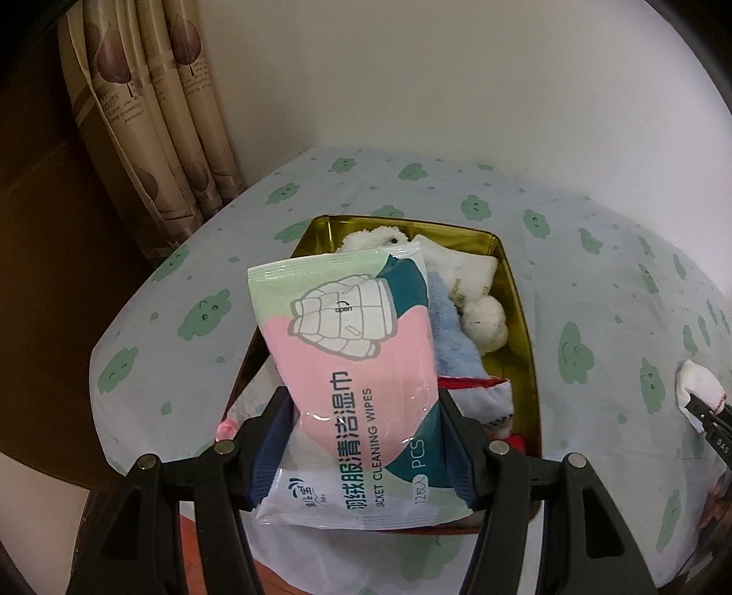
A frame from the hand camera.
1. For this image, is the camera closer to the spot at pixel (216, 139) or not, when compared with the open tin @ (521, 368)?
Nope.
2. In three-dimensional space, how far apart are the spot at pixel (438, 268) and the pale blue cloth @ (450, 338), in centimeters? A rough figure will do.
~7 centimetres.
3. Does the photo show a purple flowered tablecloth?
Nope.
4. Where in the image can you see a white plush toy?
(485, 321)
